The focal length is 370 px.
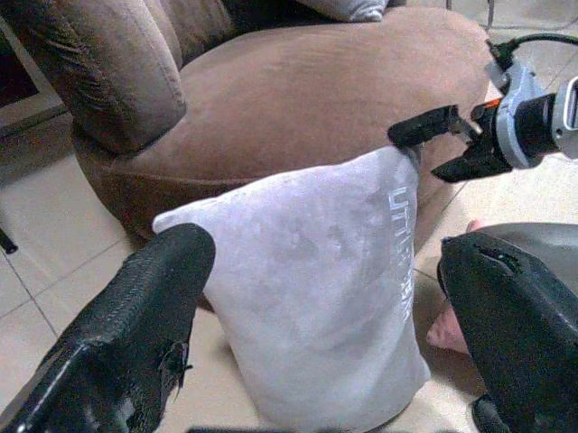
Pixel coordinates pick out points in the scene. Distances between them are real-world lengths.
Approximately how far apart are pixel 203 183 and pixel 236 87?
6.75 inches

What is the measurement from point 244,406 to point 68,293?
0.496m

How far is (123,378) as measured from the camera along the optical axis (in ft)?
0.198

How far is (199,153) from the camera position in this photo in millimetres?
471

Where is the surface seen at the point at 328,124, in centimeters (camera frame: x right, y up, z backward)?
(4.4, 11.2, -45.6)

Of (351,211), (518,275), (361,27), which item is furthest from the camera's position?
(361,27)

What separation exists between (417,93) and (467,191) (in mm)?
503

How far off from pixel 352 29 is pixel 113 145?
17.32 inches

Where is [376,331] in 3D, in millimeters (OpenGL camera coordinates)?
(91, -128, -404)

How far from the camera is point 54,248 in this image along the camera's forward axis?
92.5 cm

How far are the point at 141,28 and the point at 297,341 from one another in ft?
1.317

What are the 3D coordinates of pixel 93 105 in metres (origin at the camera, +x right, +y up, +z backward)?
(-0.244, 0.134, -0.450)

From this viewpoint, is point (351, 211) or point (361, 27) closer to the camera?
point (351, 211)

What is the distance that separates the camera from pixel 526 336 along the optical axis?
69mm

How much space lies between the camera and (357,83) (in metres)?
0.491

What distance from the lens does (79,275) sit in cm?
84.8

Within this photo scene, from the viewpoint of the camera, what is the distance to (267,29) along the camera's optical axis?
2.583 ft

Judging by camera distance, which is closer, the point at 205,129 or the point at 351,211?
the point at 351,211

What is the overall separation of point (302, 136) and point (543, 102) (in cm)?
25.1

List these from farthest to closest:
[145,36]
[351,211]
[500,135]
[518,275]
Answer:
[145,36] > [351,211] > [500,135] > [518,275]

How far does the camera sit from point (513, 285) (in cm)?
7.2

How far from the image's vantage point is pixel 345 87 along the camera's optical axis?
487 mm

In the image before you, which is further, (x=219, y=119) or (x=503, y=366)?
(x=219, y=119)
